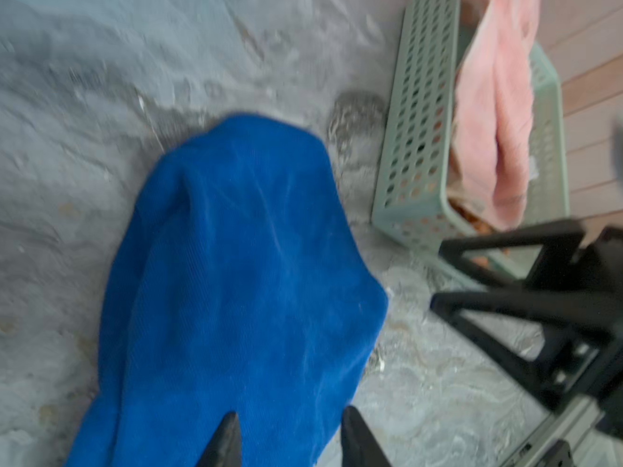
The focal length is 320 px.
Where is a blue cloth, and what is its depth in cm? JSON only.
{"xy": [244, 309], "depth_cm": 17.8}
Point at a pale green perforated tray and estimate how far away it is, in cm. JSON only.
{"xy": [414, 215], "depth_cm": 27.4}
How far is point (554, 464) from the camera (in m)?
0.419
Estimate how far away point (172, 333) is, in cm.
16.2
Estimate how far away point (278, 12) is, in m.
0.290
